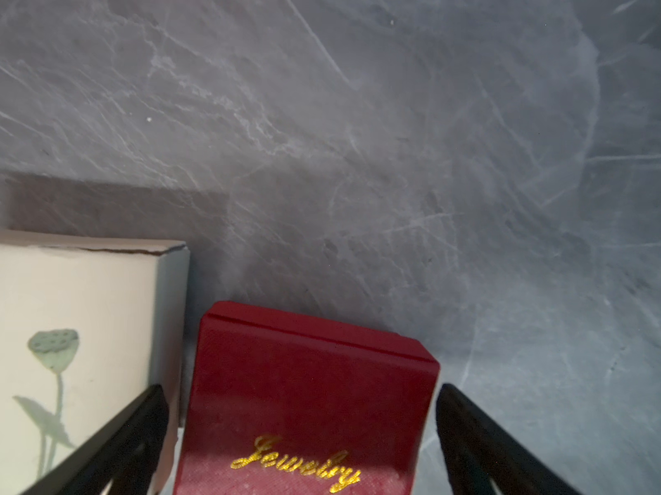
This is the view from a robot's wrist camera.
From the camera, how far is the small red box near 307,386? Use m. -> Approx. 0.094m.
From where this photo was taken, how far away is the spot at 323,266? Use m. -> Approx. 0.130m.
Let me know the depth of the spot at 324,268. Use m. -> Approx. 0.130m.
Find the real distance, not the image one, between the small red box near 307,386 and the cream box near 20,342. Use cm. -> Approx. 9.6cm.
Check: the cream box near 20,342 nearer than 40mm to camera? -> No.
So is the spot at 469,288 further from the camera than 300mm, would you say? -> No.
